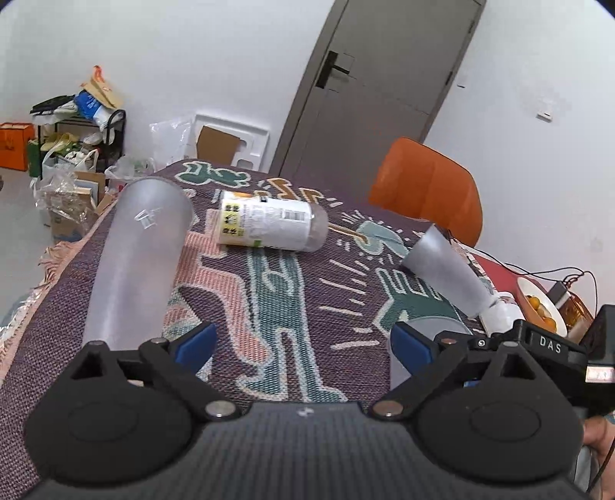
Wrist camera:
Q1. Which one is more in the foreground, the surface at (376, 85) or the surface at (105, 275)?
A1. The surface at (105, 275).

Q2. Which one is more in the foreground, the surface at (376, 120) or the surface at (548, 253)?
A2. The surface at (548, 253).

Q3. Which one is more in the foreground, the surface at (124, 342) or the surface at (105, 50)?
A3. The surface at (124, 342).

